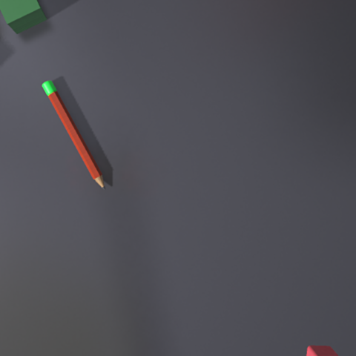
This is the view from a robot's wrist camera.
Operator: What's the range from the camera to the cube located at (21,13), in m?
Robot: 0.337 metres from the camera.
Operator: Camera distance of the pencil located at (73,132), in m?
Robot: The depth is 0.379 metres.
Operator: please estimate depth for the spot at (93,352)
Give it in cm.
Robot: Its depth is about 41.5 centimetres.
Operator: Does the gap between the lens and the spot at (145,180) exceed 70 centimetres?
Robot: Nope.
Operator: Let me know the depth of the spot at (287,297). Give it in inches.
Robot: Estimated at 17.5 inches.
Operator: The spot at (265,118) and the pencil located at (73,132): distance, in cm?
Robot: It comes to 20.4 centimetres.
